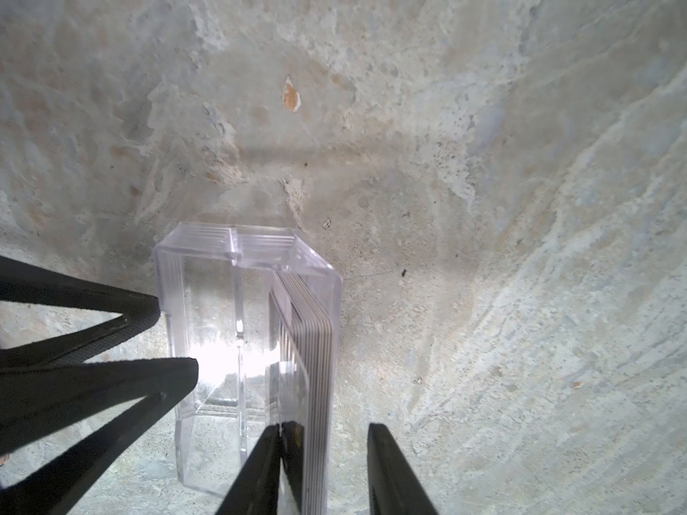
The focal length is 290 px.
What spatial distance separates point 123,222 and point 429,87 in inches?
6.24

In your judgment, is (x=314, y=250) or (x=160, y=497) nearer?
(x=314, y=250)

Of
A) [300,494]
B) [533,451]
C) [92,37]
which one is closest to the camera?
[300,494]

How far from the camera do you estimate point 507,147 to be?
139 mm

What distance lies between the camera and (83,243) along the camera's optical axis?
14.4cm

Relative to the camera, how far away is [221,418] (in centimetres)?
16.5

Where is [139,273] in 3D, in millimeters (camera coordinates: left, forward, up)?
(110, 147, -8)

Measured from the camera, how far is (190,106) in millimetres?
132

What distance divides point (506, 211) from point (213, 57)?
14.8 cm

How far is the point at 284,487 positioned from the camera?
0.288ft

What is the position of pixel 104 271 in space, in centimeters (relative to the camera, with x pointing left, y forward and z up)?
(12.9, 14.7, -0.7)

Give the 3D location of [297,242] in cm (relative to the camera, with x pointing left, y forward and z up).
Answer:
(2.4, 14.6, 0.6)

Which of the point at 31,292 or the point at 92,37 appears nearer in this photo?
the point at 31,292

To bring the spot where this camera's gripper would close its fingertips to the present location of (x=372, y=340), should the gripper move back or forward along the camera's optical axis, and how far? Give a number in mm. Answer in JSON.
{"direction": "forward", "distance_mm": 66}

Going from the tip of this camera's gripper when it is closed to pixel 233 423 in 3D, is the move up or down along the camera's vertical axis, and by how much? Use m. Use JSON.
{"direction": "down", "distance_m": 0.037}

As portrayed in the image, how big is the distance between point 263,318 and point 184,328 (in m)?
0.044

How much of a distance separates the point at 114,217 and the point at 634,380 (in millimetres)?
286

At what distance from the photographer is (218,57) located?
5.08 inches

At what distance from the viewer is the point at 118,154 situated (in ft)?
0.445

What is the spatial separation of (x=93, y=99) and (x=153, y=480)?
212mm

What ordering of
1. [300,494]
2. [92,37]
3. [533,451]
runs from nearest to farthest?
1. [300,494]
2. [92,37]
3. [533,451]

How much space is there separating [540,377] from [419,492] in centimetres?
13.6

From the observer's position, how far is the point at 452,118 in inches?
5.35

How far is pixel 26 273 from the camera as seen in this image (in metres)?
0.092

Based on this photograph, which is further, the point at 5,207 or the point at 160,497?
the point at 160,497

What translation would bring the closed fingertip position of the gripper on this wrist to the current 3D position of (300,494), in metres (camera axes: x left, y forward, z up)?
(0.005, -0.009, -0.009)

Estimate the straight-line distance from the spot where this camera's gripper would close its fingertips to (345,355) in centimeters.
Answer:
6.9
